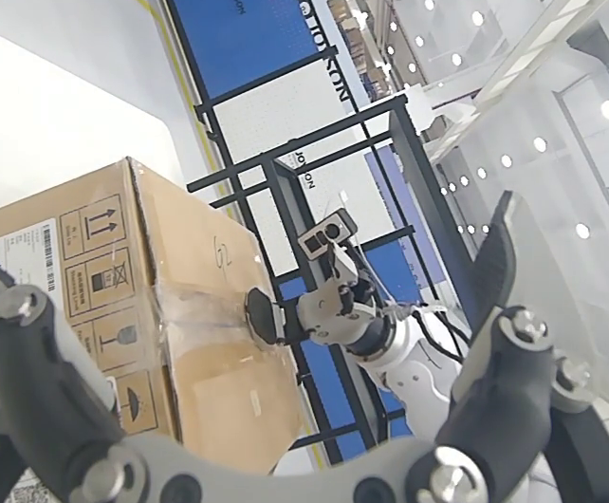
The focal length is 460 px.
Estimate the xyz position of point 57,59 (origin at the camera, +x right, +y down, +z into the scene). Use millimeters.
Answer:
(-1017, -778, 1703)

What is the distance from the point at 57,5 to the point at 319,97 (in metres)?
1.804

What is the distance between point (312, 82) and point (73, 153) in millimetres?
2866

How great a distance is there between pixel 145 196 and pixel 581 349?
0.843 ft

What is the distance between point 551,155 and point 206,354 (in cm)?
626.3

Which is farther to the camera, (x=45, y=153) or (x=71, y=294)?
(x=45, y=153)

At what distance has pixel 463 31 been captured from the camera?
206.25 inches

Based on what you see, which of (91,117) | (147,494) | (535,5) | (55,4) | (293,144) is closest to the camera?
(147,494)

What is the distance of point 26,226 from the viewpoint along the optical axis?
0.965 ft

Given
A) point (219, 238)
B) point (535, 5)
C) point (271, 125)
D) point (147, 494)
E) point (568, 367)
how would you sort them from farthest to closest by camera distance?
point (535, 5), point (271, 125), point (219, 238), point (568, 367), point (147, 494)

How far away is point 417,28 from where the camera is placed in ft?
17.463

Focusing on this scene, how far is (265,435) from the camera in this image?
39.4cm

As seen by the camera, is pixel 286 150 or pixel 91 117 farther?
pixel 286 150

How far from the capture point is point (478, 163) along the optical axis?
6.151 m

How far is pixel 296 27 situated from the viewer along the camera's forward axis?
10.330 feet

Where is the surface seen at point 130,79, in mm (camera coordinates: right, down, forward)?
(-961, -939, 2343)

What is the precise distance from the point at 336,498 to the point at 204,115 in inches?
136.22

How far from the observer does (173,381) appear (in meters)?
0.263

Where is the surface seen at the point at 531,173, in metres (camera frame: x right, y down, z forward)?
(2.929, -1.000, 5.865)

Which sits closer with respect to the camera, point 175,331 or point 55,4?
point 175,331

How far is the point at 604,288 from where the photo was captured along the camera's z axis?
18.184 ft

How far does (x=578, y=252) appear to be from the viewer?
223.94 inches

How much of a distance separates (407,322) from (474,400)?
1.469ft
